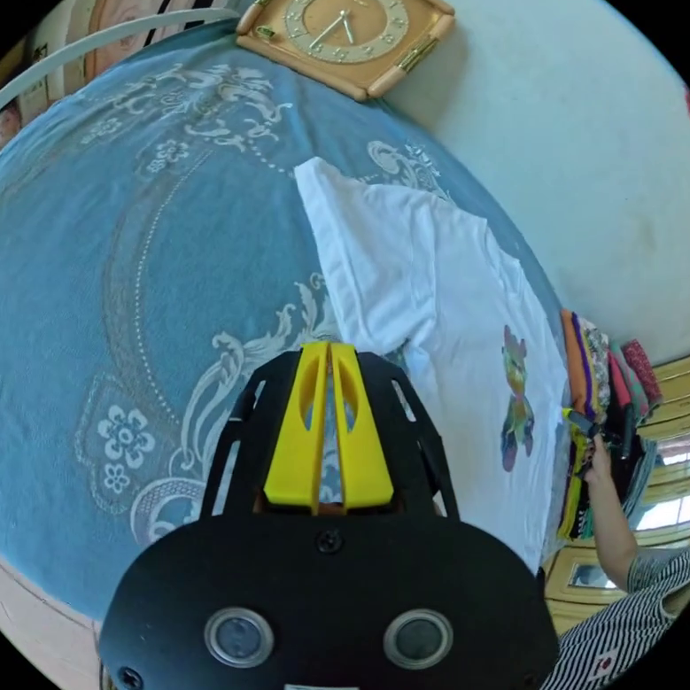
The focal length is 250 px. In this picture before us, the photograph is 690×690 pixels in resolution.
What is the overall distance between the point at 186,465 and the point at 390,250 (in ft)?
0.852

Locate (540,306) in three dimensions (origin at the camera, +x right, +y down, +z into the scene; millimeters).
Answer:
(484, -99, 505)

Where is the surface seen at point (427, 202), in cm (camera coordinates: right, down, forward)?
(11.9, -20.2, 31.3)

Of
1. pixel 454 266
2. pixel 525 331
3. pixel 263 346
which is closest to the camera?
pixel 263 346

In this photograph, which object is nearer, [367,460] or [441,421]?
[367,460]

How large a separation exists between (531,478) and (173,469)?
1.721 feet

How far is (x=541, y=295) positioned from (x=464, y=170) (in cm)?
38.5

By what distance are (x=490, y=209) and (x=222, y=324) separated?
62.4cm

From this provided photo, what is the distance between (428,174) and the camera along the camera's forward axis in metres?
0.371

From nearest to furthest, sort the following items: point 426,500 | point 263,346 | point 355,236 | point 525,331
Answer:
1. point 426,500
2. point 263,346
3. point 355,236
4. point 525,331

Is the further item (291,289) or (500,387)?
(500,387)

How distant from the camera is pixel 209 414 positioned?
13.4 cm

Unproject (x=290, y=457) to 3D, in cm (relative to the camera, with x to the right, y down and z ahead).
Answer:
(-1.6, 3.3, 6.8)

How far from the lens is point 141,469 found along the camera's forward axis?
0.102 meters

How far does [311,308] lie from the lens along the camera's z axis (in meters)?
0.191

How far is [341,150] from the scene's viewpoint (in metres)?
0.266

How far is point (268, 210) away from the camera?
191 millimetres

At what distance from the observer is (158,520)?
0.098 meters

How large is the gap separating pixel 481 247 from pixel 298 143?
329mm

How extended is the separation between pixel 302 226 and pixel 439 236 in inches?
8.06

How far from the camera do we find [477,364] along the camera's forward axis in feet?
0.970

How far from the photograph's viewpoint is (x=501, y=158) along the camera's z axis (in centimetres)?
44.8

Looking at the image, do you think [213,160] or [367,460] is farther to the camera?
[213,160]
